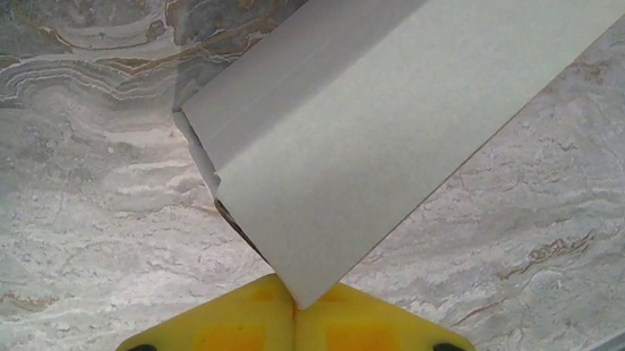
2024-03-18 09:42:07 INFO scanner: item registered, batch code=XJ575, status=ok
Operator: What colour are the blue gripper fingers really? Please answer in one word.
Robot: Yellow
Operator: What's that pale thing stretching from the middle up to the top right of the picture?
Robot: It is a plain white or light grey box, probably made of card.
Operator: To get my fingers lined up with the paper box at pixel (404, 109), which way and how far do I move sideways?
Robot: 2.2 cm right
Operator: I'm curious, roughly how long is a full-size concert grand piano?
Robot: A concert grand piano is usually about 2.7 metres (9 feet) long.
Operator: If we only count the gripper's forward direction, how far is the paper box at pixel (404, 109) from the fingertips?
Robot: 1.3 cm
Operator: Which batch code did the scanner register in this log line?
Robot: The batch code is XJ575.
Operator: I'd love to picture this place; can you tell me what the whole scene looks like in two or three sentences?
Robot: A plain, pale box lies at an angle across a marble-patterned surface with grey, cream and brown veining. Two yellow gripper fingers with orange patches reach in from the bottom edge, right by one corner of the box.
